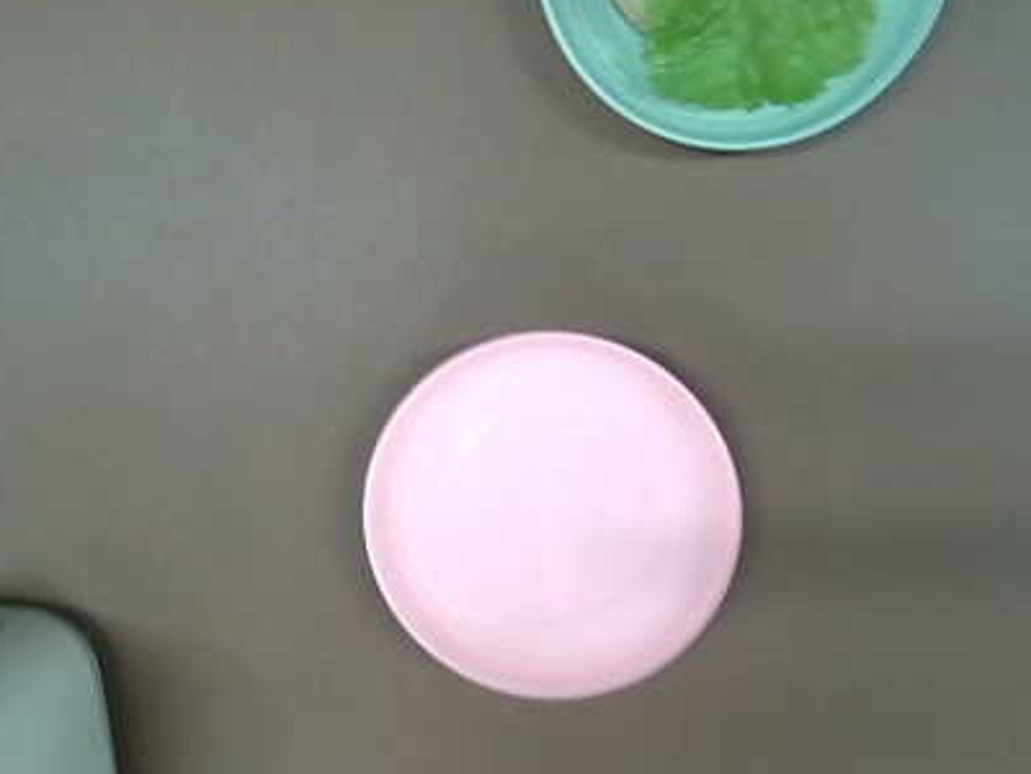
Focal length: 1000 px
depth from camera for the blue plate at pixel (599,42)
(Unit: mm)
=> 486 mm.
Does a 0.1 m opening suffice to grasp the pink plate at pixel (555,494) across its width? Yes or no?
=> No.
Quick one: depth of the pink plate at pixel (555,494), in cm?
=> 54.6 cm.
